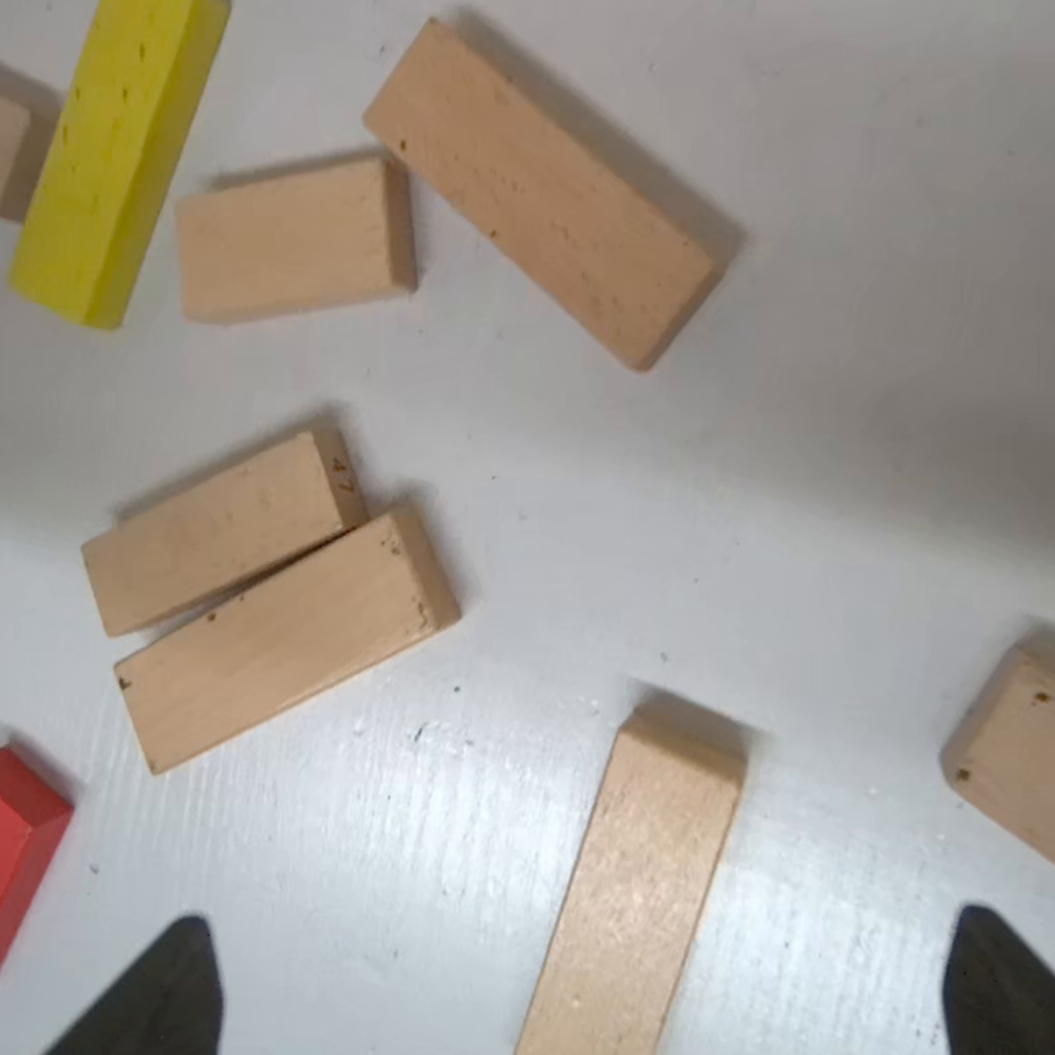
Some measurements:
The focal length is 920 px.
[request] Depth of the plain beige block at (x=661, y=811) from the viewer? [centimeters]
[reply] about 20.5 cm
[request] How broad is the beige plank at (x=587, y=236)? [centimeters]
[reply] about 2.9 cm
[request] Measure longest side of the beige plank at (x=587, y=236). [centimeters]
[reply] about 9.1 cm
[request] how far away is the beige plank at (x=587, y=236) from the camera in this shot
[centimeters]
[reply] about 21.1 cm
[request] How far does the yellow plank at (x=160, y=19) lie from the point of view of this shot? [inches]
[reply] about 9.5 in
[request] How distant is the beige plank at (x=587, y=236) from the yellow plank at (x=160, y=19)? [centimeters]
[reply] about 13.0 cm
